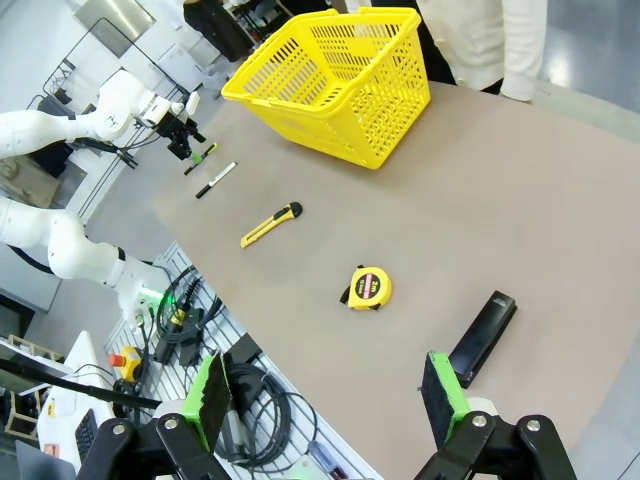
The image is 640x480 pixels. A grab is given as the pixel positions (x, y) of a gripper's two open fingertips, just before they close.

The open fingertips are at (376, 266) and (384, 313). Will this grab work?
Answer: Yes

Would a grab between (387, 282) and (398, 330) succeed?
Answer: No

